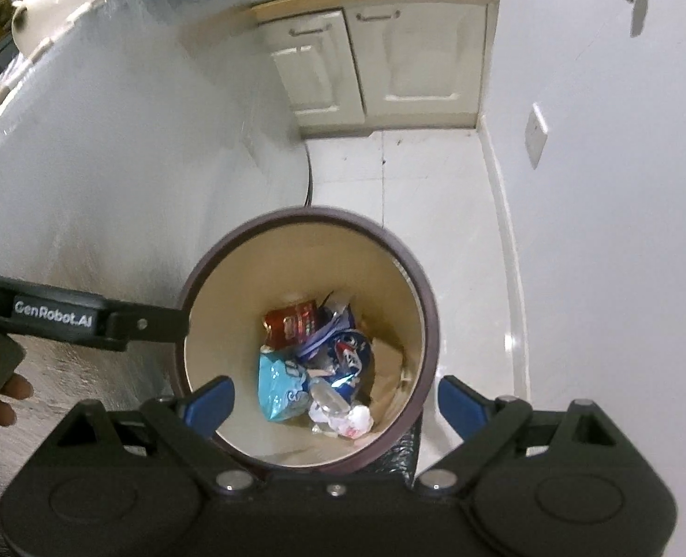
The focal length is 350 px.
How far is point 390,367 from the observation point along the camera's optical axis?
1.510 feet

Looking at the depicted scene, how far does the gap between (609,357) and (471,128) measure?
868 mm

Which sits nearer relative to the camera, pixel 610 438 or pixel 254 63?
pixel 610 438

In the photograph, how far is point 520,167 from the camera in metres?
0.653

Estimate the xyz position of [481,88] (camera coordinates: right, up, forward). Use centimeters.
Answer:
(39.0, 54.2, 82.0)

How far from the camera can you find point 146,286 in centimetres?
37.5

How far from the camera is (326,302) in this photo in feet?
1.509

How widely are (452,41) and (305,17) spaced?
36.5 centimetres

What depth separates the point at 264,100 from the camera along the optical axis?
0.685 metres

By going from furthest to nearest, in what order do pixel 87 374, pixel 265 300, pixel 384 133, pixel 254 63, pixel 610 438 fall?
pixel 384 133, pixel 254 63, pixel 265 300, pixel 87 374, pixel 610 438

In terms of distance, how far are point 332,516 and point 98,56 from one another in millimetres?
448

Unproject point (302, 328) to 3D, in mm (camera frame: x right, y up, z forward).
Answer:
(-53, -66, 455)

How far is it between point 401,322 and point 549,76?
0.477 metres

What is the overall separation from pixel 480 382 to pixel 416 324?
511 millimetres

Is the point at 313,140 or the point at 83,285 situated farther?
the point at 313,140

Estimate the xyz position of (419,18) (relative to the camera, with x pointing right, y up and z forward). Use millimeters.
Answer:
(182, 622, 642)

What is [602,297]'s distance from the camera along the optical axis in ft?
1.159

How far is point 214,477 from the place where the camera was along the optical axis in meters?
0.052

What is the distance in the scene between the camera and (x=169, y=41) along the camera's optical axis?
1.199ft

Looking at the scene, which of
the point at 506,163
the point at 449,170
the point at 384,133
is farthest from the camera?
the point at 384,133

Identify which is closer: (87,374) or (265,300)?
(87,374)

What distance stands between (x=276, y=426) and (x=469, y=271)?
1.963ft

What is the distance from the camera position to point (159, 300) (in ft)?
1.316
